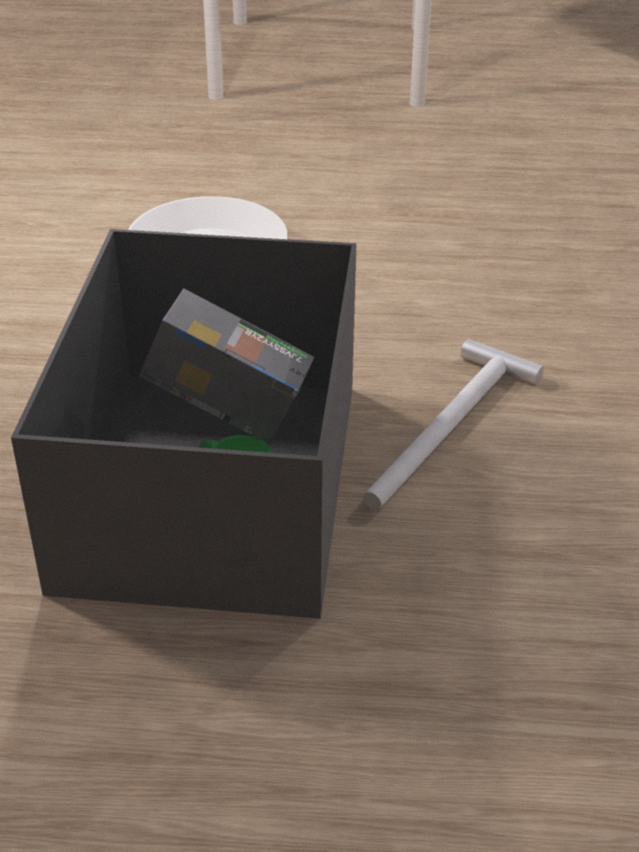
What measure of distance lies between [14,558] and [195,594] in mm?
221

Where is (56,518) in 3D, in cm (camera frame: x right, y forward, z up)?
(-26.5, 122.1, -9.4)

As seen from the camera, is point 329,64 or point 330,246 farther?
point 329,64

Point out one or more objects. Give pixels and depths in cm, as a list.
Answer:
- box (225, 366): 131.7 cm

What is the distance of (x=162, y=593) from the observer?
50.17 inches

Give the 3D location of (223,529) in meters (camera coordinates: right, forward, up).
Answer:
(-0.096, 1.206, -0.103)

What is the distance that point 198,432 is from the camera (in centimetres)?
150.8

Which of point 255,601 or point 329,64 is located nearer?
point 255,601

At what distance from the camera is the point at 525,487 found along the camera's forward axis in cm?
143.7

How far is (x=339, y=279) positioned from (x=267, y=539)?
0.401 meters

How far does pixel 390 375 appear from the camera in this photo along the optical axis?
5.272ft

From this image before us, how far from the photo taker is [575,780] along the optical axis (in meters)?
1.122

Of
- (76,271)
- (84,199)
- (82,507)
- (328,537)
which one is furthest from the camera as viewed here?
(84,199)

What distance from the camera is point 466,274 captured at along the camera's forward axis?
5.922ft

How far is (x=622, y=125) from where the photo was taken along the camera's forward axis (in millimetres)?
2204

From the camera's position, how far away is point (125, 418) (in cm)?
152.7

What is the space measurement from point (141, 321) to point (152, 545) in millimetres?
407

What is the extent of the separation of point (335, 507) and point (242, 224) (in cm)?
65.2
